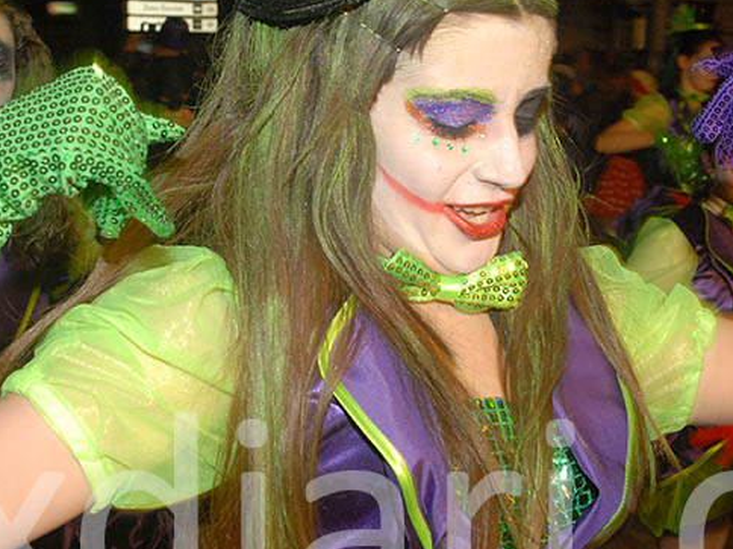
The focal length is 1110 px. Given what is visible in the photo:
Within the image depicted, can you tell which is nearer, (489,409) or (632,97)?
(489,409)

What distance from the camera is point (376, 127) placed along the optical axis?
1532mm

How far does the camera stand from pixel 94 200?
1.38m

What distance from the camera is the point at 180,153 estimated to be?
1.66 metres

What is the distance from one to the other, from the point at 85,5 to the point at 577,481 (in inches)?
857

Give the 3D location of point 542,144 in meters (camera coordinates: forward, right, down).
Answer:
(1.82, 0.29, -0.21)

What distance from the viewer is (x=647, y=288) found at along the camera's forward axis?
1920mm

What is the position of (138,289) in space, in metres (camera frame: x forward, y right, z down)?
(1.50, -0.31, 0.02)

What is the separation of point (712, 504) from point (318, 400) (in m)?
2.22

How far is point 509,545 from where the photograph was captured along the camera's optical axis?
1.62 metres

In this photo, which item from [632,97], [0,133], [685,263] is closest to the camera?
[0,133]

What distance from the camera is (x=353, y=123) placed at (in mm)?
1529

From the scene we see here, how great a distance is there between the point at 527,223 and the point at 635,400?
1.07 feet

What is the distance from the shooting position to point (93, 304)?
4.86ft

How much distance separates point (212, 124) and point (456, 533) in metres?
0.69

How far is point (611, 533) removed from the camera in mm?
1714

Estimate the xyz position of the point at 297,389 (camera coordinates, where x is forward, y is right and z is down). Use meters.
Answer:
(1.49, -0.09, 0.15)

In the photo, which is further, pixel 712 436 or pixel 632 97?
pixel 632 97

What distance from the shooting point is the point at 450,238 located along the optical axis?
5.06 feet

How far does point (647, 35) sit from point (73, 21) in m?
12.7

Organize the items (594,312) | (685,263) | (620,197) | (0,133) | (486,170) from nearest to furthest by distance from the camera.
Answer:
(0,133) → (486,170) → (594,312) → (685,263) → (620,197)

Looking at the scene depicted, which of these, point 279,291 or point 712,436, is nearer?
point 279,291

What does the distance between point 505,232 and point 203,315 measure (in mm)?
546
